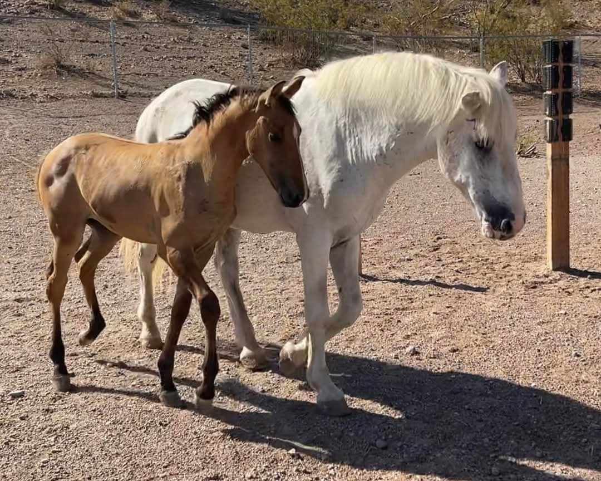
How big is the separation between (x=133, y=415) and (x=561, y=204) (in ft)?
13.7

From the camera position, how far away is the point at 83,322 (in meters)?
5.05

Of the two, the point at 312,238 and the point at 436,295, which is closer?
the point at 312,238

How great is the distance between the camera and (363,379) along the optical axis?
413cm

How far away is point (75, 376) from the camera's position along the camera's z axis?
4215 mm

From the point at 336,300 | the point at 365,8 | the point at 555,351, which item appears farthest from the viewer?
the point at 365,8

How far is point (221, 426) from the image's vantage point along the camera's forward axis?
3.57 meters

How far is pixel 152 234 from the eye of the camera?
3.72 m

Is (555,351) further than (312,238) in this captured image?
Yes

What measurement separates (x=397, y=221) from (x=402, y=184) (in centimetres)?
202

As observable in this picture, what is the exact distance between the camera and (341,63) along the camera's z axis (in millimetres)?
3855

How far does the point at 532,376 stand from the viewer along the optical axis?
4.05 meters

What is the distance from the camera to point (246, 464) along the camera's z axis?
10.5ft

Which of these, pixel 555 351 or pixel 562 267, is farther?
pixel 562 267

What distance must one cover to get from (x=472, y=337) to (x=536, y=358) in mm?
482

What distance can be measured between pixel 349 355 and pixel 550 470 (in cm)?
165

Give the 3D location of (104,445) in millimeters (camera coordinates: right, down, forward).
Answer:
(-946, 986, 3373)

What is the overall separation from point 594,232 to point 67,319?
512 cm

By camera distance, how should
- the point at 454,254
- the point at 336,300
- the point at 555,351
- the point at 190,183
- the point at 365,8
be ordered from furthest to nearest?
the point at 365,8 > the point at 454,254 > the point at 336,300 > the point at 555,351 > the point at 190,183

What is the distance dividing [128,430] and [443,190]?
6.65 metres

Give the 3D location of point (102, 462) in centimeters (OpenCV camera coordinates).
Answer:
(-91, 102, 322)

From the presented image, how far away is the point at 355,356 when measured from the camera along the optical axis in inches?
177

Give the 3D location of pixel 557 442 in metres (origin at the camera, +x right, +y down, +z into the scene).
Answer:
(1.23, 0.96, 3.33)
